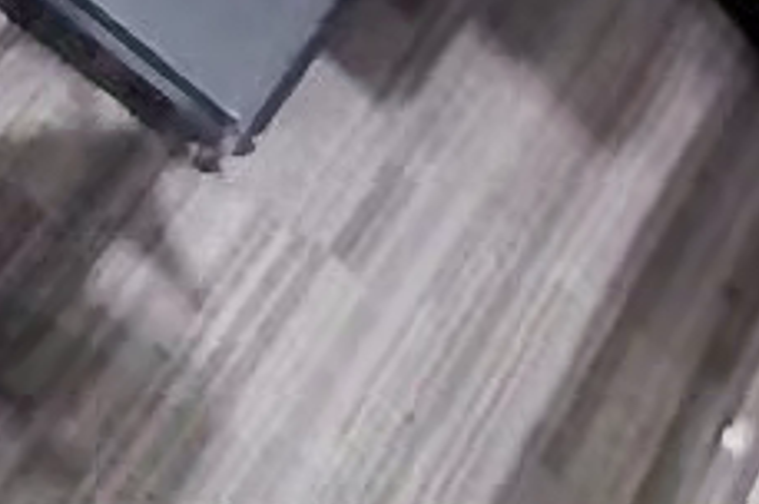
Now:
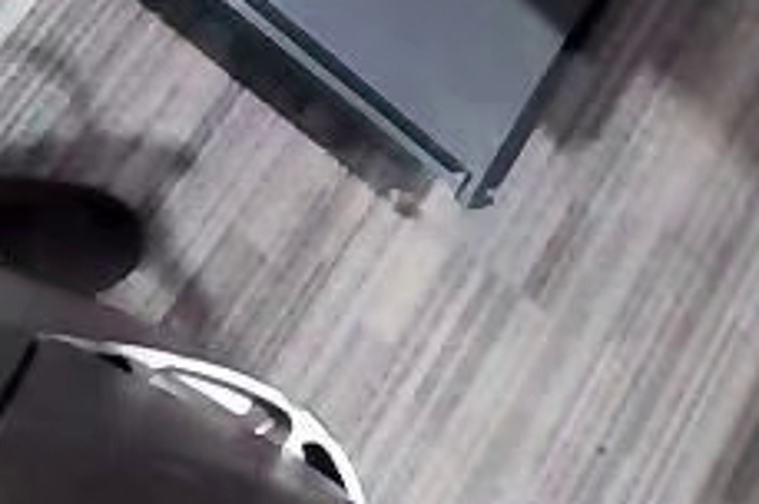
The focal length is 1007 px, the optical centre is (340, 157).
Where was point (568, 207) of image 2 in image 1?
[381, 166]
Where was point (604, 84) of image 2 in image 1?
[425, 41]
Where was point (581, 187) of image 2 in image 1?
[397, 146]
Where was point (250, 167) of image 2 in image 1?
[27, 116]
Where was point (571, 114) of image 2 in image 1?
[389, 71]
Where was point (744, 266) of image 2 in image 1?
[569, 229]
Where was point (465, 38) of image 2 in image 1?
out of view
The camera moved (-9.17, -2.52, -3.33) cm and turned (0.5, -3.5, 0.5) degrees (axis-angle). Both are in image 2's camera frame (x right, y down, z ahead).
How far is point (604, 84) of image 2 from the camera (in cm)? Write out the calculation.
Match in image 1: (425, 41)
Lens distortion: small
Corrected for the turn = (425, 41) rotated by (-0.5, 3.5, -0.5) degrees = (486, 48)
Disparity in x = 486 − 604 = -118 px
Pixels from centre = 486 − 340 = 146 px
Depth = (focal length × move right − pixels from centre × move ahead) / disparity = (1007 × (-9.17) − 146 × (-3.33)) / (-118) = (-9234.19 − (-486.18)) / (-118) = -8748.01 / (-118) = 74.1 cm
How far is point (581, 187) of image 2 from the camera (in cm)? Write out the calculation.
Match in image 1: (397, 146)
Lens distortion: small
Corrected for the turn = (397, 146) rotated by (-0.5, 3.5, -0.5) degrees = (459, 154)
Disparity in x = 459 − 581 = -122 px
Pixels from centre = 459 − 340 = 119 px
Depth = (focal length × move right − pixels from centre × move ahead) / disparity = (1007 × (-9.17) − 119 × (-3.33)) / (-122) = (-9234.19 − (-396.27)) / (-122) = -8837.92 / (-122) = 72.4 cm
